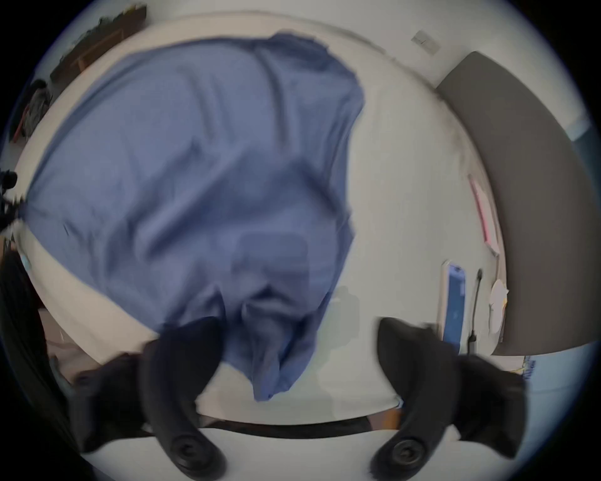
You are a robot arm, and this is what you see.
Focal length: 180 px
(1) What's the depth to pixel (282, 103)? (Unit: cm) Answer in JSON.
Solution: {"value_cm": 23}
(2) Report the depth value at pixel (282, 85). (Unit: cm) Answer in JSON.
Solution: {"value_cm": 23}
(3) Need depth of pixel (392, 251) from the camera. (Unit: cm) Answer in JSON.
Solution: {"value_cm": 18}
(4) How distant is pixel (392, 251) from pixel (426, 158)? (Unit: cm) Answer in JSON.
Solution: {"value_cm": 23}
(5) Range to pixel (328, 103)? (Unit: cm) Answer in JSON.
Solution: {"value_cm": 20}
